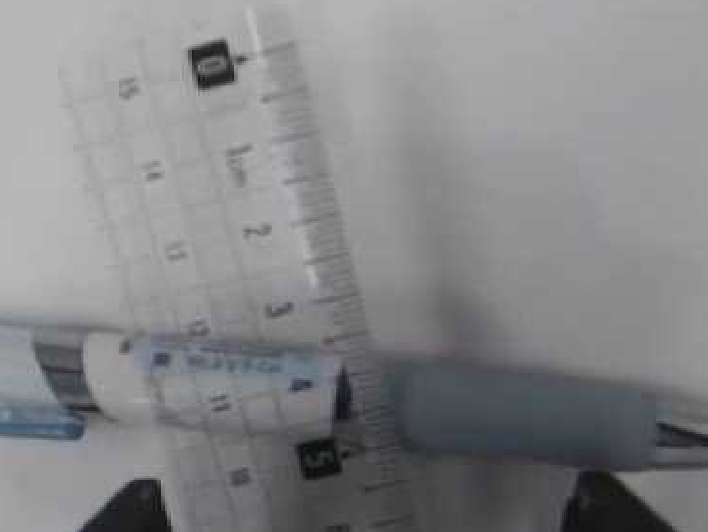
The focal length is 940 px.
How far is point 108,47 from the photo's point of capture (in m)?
0.124

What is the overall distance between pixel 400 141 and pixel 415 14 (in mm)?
16

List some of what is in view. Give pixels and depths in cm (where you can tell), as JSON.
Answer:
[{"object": "transparent ruler", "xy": [269, 388]}, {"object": "blue-grey pen", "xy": [509, 410], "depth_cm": 11.7}]

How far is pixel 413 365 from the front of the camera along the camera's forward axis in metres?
0.121

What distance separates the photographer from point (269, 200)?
12.4 centimetres

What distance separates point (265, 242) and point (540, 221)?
0.036m

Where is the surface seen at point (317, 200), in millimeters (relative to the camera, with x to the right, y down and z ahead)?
(-5, -9, 124)

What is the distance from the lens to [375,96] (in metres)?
0.121

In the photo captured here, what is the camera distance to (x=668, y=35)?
0.117 metres

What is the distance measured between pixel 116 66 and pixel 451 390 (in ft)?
0.197

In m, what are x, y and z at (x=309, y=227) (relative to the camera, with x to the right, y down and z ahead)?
(-0.006, -0.005, 0.124)

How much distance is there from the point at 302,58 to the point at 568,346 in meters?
0.051

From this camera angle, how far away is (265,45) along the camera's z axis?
0.122m

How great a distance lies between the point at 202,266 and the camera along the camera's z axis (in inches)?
4.97

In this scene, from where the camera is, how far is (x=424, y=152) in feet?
0.400
